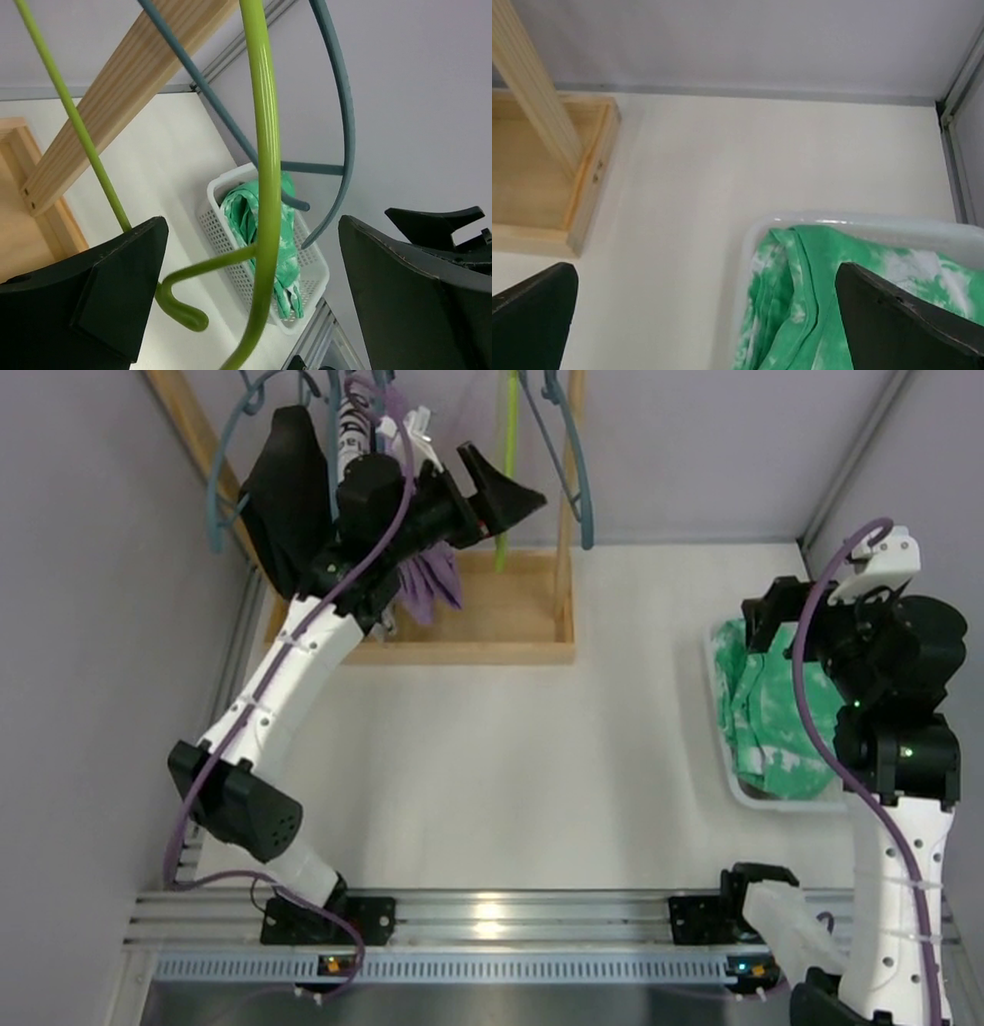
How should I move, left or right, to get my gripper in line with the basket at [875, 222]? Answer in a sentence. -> The answer is right.
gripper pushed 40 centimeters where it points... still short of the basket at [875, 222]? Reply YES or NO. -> NO
